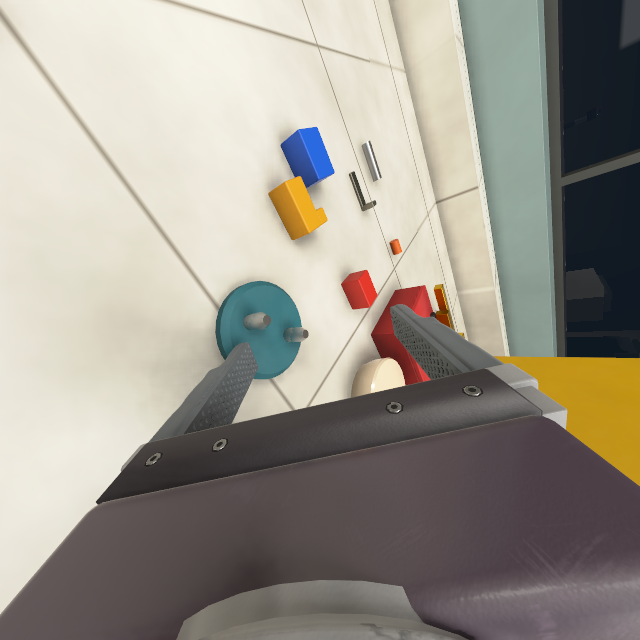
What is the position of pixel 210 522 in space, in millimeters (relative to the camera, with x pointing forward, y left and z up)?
(47, 22, -40)

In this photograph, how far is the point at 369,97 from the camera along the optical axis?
1.487 feet

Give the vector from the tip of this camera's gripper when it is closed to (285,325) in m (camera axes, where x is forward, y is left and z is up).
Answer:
(0.045, 0.034, 0.009)

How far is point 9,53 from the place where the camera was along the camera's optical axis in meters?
0.122

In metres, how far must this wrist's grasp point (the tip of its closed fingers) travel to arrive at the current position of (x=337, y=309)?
0.139

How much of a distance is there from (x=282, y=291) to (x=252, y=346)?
0.062 meters

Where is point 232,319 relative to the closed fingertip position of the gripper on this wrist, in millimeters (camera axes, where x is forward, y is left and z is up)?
(4, 70, 15)

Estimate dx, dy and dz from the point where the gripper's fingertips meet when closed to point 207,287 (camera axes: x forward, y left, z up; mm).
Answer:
(4, 90, 40)

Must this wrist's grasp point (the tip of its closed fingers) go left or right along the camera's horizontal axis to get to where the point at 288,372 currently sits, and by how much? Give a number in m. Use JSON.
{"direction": "left", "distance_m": 0.034}

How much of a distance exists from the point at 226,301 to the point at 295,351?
82 mm

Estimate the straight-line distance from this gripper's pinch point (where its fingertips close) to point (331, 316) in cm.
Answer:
12.5

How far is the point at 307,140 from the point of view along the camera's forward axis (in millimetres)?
252

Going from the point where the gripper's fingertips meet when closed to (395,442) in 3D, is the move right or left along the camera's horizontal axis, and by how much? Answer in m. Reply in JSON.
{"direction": "right", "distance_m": 0.016}

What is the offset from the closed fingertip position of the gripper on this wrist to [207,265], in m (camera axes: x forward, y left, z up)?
(0.005, 0.091, 0.058)

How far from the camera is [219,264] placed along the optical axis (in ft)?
0.650

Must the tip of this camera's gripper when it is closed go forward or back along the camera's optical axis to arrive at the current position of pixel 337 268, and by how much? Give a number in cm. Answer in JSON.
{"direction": "forward", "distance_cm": 14.2}

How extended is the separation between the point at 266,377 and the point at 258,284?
0.272 feet

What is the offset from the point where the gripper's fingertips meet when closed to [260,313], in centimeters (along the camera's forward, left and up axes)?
(0.2, 4.8, 1.9)

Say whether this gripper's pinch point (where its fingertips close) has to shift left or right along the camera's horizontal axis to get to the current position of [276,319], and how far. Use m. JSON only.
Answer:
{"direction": "left", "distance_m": 0.042}

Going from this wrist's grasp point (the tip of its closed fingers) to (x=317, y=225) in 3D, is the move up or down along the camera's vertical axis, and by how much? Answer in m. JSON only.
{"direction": "up", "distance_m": 0.116}
